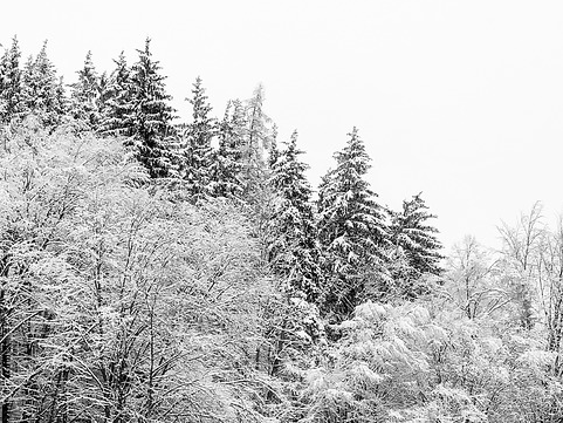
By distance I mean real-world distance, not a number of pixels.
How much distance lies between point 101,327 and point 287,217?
1157cm

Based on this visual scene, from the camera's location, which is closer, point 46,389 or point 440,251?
point 46,389

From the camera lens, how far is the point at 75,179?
33355mm

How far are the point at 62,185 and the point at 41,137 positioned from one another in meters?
3.07

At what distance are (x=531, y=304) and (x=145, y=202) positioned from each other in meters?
17.0

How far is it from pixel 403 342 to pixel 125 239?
1154 centimetres

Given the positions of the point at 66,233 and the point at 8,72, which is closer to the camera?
the point at 66,233

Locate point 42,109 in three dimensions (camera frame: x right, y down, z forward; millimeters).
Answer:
(-13694, -5856, 44320)

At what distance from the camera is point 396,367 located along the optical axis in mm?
31402

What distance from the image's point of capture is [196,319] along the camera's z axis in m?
31.3

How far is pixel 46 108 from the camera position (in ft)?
155

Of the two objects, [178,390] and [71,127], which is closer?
[178,390]

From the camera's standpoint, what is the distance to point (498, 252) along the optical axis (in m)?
33.4

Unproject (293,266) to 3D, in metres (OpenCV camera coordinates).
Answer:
(0.57, 2.56, 35.66)

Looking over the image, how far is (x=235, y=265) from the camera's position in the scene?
3268 centimetres

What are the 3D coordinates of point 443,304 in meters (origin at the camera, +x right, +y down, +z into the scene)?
(7.08, 4.04, 33.34)

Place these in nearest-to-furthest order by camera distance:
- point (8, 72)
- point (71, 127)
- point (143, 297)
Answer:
1. point (143, 297)
2. point (71, 127)
3. point (8, 72)

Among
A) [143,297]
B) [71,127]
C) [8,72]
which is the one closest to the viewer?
[143,297]

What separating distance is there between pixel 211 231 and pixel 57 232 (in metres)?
6.33

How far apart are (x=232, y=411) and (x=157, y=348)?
372 centimetres

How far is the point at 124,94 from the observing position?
4486cm

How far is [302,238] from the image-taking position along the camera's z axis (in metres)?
36.5

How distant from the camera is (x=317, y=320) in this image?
3344 centimetres
